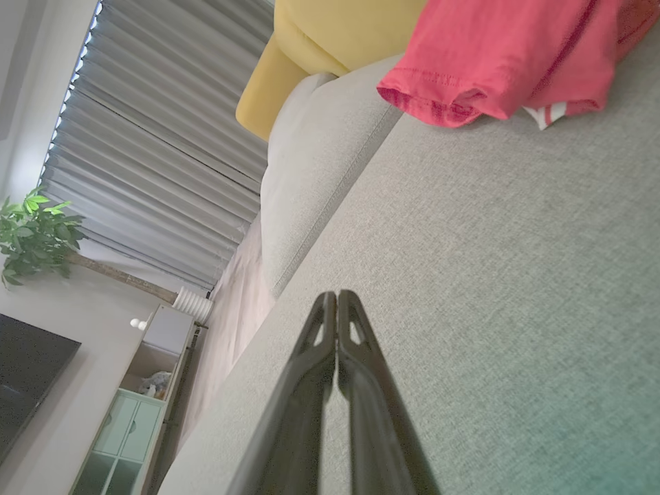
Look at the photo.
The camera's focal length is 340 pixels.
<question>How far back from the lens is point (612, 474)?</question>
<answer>3.7 inches</answer>
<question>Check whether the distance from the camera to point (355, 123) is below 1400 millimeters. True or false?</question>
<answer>true</answer>
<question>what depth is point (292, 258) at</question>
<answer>25.2 inches</answer>
